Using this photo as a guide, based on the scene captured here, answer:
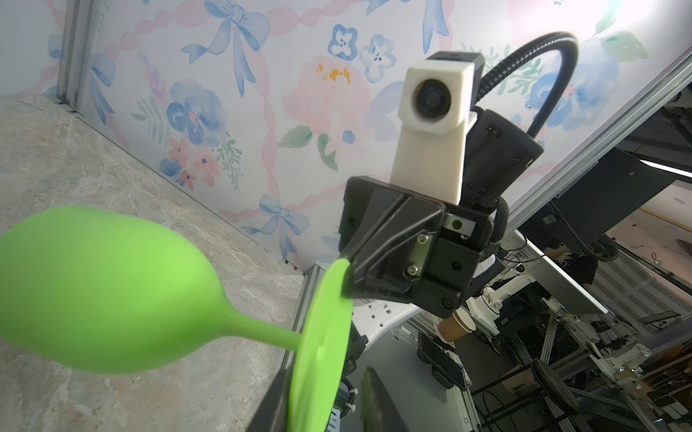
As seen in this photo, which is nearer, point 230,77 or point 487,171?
point 487,171

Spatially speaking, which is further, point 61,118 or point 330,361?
point 61,118

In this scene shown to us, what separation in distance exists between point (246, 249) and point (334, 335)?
559 mm

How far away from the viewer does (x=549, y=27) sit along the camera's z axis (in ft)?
1.715

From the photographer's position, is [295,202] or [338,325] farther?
[295,202]

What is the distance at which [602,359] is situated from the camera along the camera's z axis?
2.330 m

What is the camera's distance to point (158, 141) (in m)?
0.658

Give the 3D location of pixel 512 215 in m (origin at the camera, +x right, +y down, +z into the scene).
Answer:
(0.390, 0.001, 0.660)

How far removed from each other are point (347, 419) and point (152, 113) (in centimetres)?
77.7

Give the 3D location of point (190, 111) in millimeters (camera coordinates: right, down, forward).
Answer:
(-376, -235, 626)

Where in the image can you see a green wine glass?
(96, 293)

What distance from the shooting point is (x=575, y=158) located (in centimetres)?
60.7

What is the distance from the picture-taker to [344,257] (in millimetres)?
131

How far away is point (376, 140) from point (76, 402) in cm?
62.1

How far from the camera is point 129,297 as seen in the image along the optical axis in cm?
11.1

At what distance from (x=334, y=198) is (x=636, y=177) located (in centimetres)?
71.3

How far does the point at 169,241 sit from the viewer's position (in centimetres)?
13.3

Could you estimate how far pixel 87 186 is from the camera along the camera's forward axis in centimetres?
46.6
